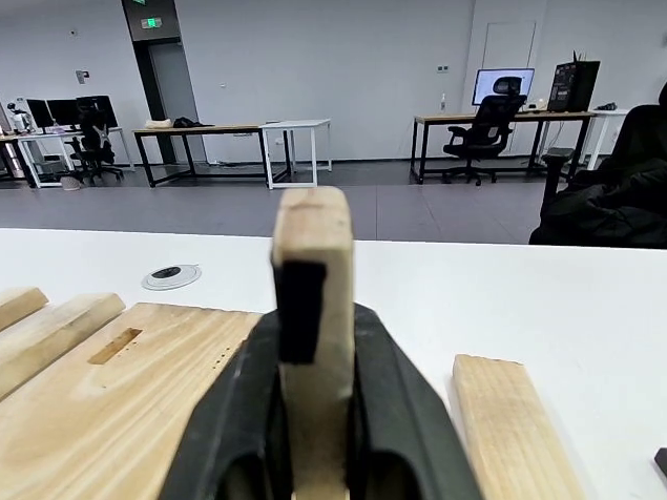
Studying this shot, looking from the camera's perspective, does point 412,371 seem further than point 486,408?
No

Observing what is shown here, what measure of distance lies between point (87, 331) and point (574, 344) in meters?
0.29

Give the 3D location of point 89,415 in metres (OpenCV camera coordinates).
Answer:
(-0.096, 0.065, 0.120)

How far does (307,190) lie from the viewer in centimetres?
7.2

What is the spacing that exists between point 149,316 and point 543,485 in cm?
19.6

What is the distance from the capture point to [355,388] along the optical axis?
0.06 m

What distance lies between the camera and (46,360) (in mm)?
161

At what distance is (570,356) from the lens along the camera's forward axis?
0.18m

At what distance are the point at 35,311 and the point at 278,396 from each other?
0.27 m

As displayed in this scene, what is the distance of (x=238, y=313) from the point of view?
6.90 inches

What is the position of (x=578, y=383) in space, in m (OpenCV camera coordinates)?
(0.130, 0.071, 0.165)

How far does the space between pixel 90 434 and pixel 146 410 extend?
1.9 centimetres

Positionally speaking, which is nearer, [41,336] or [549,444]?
[549,444]

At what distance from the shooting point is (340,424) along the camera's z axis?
60mm

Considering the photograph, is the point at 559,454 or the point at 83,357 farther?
the point at 83,357

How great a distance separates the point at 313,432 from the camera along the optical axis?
0.198ft

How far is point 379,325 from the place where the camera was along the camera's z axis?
0.07 m
